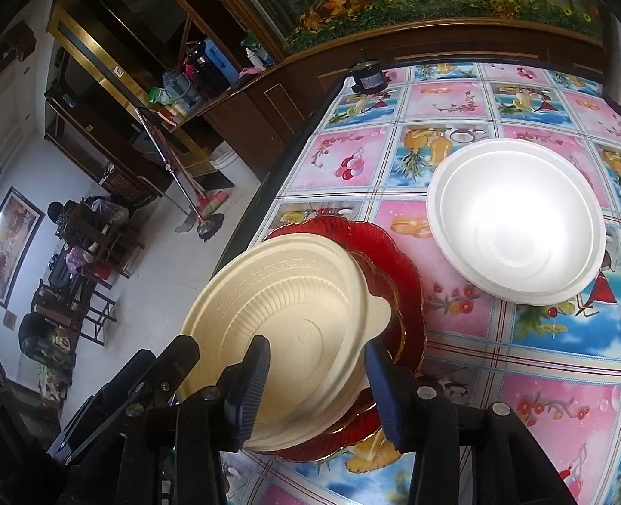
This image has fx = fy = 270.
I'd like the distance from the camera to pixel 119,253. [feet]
8.3 ft.
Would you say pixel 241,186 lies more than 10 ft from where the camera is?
No.
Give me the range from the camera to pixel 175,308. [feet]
5.4 ft.
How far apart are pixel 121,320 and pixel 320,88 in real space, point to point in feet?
8.5 ft.
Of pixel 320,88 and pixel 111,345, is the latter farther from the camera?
Yes.
